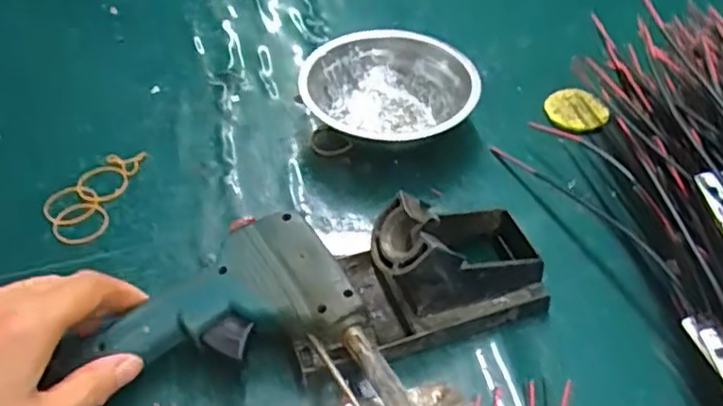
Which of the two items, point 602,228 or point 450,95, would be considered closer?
point 602,228

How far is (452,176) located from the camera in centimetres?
47.6

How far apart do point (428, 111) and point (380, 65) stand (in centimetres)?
5.4

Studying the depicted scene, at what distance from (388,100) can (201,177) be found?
0.517ft

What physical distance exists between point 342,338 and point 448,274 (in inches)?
2.71

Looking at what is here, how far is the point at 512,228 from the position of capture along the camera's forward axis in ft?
1.371

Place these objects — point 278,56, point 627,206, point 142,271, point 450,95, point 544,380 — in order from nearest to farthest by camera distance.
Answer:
point 544,380
point 142,271
point 627,206
point 450,95
point 278,56

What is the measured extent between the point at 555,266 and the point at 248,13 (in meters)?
0.362

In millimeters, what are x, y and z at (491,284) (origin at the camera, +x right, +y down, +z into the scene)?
(72, 46, 380)

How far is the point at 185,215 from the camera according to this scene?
44.4 cm

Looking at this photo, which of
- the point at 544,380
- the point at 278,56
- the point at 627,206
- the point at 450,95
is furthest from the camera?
the point at 278,56

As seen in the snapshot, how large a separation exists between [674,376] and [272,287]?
0.222m

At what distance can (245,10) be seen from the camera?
624 millimetres

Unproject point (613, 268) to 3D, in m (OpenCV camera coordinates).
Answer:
(0.157, 0.041, 0.423)

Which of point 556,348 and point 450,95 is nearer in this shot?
point 556,348

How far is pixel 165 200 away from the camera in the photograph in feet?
1.471

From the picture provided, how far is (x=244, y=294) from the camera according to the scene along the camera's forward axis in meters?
0.361

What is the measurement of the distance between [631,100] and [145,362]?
1.132 ft

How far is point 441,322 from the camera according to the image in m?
0.375

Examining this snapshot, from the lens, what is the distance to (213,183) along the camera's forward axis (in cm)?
47.1

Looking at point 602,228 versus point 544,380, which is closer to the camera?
point 544,380

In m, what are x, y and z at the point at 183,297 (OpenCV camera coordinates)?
(-0.093, 0.050, 0.357)

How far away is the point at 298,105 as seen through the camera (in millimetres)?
526
